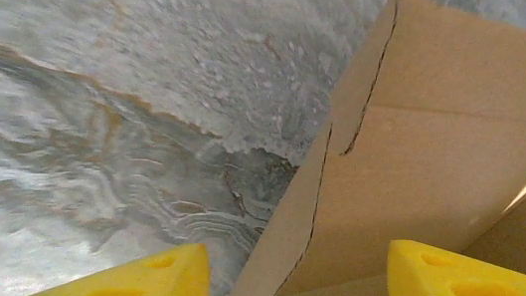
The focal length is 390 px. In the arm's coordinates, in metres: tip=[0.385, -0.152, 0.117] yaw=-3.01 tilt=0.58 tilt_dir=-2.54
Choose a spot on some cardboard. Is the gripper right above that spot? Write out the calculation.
Cardboard: at (454, 103)
Where the gripper would land: (185, 157)
Error right in the picture ≈ 0.081 m
Error up in the picture ≈ 0.029 m
Picture right, in the arm's axes = (cos(yaw), sin(yaw)) = (cos(-3.01), sin(-3.01)) = (-0.991, -0.131)
Picture up, in the arm's axes = (-sin(yaw), cos(yaw)) = (0.131, -0.991)
Move = error right * picture right + error up * picture up = 0.081 * (-0.991, -0.131) + 0.029 * (0.131, -0.991) = (-0.076, -0.039) m
Goal = tip + move = (0.385, -0.152) + (-0.076, -0.039) = (0.309, -0.191) m
Distance to move = sqrt((-0.076)^2 + (-0.039)^2) = 0.085 m
Lined up (within 0.02 m)? 0.085 >= 0.02, so no
